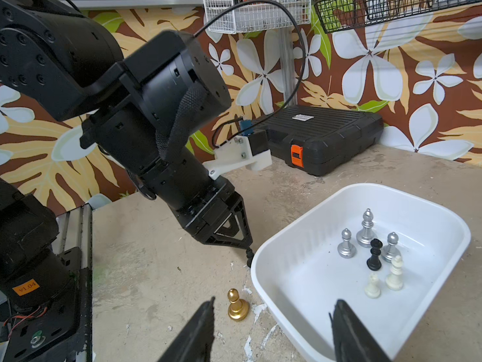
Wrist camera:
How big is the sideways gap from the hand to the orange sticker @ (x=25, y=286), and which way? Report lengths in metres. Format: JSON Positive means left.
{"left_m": 0.337}
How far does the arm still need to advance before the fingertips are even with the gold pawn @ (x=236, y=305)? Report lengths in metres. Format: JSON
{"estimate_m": 0.118}
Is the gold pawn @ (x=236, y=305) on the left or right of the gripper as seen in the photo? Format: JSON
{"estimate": "left"}
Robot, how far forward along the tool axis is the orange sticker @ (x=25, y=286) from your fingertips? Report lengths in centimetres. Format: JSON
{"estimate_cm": 14.6}
